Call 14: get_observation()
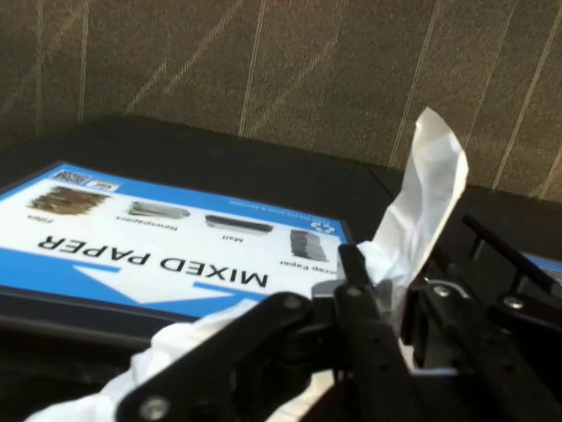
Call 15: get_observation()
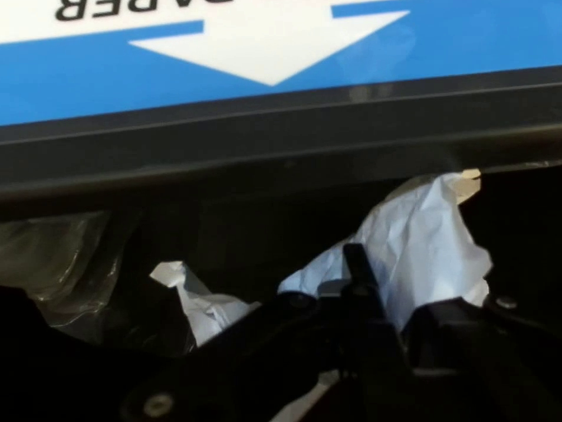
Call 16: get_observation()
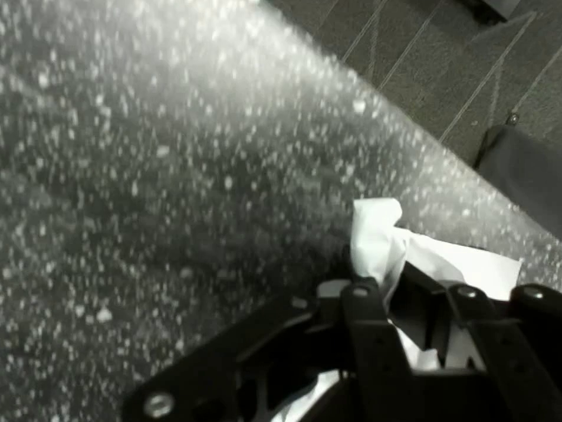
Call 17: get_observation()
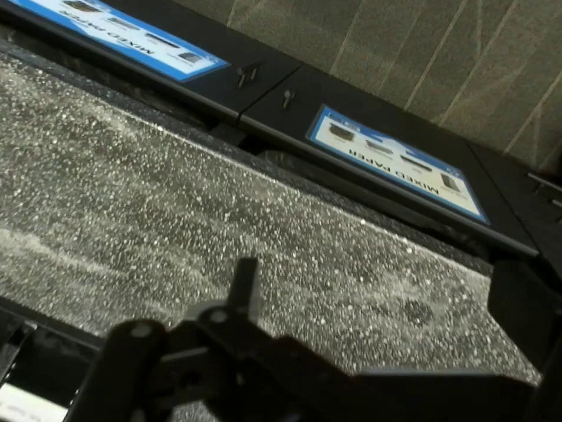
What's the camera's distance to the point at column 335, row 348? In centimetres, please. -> 49.9 cm.
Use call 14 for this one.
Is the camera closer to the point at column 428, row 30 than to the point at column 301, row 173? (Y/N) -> N.
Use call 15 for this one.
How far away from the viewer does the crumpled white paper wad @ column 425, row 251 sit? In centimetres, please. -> 13.1 cm.
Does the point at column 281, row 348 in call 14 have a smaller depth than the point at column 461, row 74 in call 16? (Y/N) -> Y.
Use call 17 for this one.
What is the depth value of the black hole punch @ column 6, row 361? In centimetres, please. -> 52.9 cm.
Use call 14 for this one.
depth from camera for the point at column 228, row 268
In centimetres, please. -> 29.8 cm.
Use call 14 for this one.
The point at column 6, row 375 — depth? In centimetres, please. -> 24.7 cm.
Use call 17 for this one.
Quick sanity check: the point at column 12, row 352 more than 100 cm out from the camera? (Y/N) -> N.
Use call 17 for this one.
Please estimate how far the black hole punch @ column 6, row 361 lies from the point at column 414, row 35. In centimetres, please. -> 109.5 cm.
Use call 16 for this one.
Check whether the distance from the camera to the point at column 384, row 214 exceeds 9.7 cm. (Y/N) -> Y.
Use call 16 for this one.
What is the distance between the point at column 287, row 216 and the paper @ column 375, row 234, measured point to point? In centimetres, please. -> 3.8 cm.
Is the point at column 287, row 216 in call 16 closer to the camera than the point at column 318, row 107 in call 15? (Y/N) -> N.
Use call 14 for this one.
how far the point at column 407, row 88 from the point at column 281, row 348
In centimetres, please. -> 80.8 cm.
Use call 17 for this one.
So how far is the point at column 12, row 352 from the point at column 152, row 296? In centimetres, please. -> 18.6 cm.
